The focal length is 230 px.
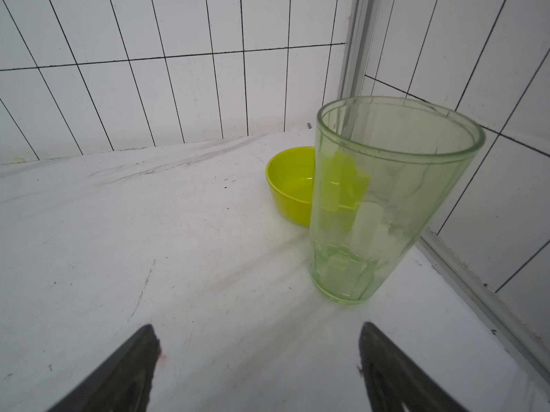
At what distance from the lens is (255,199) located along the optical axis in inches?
12.25

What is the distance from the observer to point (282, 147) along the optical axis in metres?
0.434

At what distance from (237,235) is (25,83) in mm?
415

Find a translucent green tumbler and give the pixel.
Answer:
(381,200)

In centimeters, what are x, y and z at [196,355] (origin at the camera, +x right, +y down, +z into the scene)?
(-6.0, 10.6, 17.1)

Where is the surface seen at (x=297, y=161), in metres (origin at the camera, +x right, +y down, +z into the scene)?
(0.028, -0.055, 0.306)

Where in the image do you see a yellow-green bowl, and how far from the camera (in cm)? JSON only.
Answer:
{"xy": [288, 185], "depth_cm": 30.6}

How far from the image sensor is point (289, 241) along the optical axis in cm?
25.8

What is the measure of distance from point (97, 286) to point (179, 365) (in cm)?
11.1

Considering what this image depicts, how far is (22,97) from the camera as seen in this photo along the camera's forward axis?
0.339 meters

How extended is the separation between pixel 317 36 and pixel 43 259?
19.21 inches

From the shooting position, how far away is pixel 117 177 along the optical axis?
34.7 centimetres

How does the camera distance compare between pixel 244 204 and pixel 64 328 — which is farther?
pixel 244 204

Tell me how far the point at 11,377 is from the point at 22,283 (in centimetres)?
8.5

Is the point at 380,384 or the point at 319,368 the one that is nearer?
the point at 380,384

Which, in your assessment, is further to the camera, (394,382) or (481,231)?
(481,231)

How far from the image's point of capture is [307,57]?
418 mm

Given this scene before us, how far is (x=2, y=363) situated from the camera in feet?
0.510

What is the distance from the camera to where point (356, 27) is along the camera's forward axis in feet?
1.301
